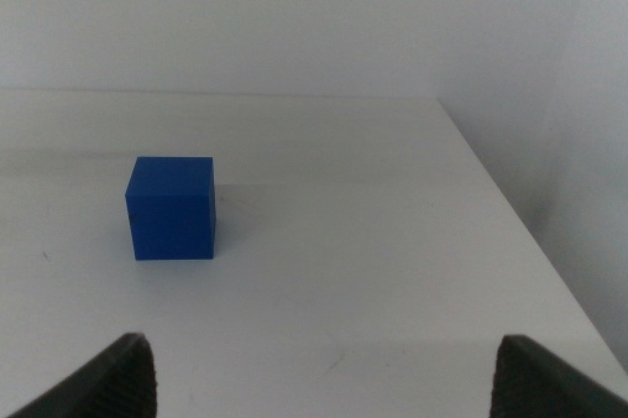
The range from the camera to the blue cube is 35.3 cm.
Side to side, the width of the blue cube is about 5.4 cm.
